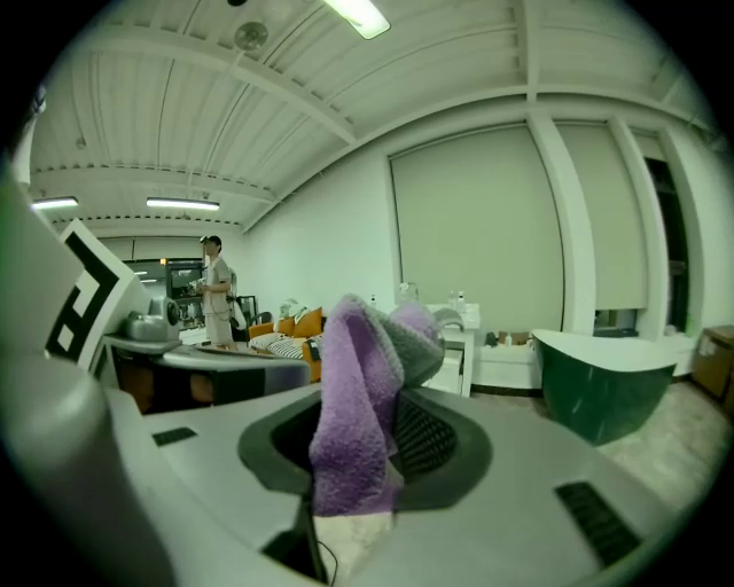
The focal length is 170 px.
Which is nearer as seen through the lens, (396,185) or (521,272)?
(521,272)

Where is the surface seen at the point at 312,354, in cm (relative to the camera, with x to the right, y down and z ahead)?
(-52.0, 54.3, 151.2)

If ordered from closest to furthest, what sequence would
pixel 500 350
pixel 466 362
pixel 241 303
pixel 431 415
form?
pixel 431 415, pixel 466 362, pixel 500 350, pixel 241 303

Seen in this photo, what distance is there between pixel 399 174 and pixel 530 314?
193.2cm

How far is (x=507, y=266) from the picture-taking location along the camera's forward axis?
1263mm

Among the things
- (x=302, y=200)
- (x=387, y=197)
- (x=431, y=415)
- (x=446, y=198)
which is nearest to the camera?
(x=431, y=415)

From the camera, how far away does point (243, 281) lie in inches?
147.38

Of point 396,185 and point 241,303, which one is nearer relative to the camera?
point 396,185

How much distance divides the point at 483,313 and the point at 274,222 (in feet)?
11.81

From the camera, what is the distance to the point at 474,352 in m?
1.31

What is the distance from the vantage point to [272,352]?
1.89 m

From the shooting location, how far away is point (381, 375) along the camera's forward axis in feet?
0.28

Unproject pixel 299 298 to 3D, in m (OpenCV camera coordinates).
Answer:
(-1.073, 0.041, 2.588)

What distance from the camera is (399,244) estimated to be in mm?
1799

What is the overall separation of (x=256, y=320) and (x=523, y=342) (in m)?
4.34

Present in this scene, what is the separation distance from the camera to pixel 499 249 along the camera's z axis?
1.28m

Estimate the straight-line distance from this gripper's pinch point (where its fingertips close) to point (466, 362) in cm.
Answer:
109.7

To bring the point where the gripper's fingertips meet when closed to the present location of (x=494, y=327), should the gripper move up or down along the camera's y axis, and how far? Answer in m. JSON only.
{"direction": "down", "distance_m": 0.232}

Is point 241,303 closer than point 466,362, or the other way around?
point 466,362

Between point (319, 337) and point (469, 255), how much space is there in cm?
161.4

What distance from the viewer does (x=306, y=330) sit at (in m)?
2.11

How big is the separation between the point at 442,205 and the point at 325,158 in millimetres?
1616

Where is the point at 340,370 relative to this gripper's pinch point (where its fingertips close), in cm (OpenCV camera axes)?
(-0.6, -1.9, -3.2)

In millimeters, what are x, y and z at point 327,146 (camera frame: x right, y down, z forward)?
(-523, -1896, 1755)

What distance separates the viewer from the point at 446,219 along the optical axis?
1507 mm

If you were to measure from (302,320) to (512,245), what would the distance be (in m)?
2.47

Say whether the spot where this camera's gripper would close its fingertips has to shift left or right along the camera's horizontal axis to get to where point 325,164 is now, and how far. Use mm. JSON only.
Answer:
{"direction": "left", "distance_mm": 565}
